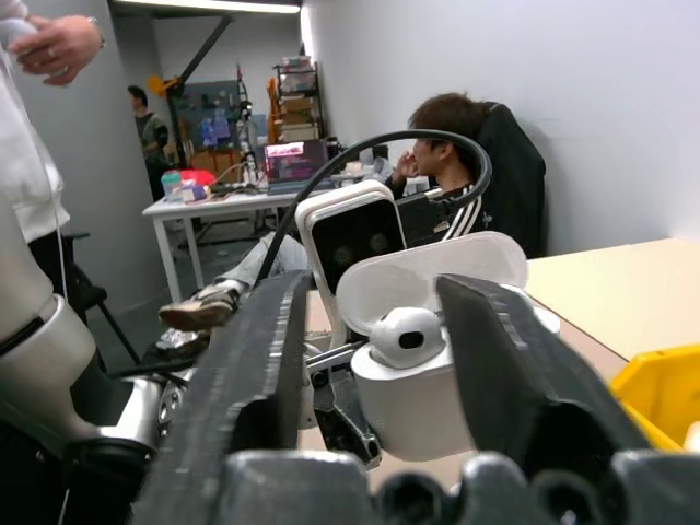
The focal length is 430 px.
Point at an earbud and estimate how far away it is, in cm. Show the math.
Location: (407, 339)
Endpoints: (407, 307), (407, 368)
Apparent size = 368 - 307 = 61 px
Actual size ≈ 1.9 cm
Distance = focal length · actual size / apparent size = 430 · 1.9 / 61 = 13.4 cm
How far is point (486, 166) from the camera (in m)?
0.232
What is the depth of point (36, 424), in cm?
26.8
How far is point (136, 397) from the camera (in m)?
0.301
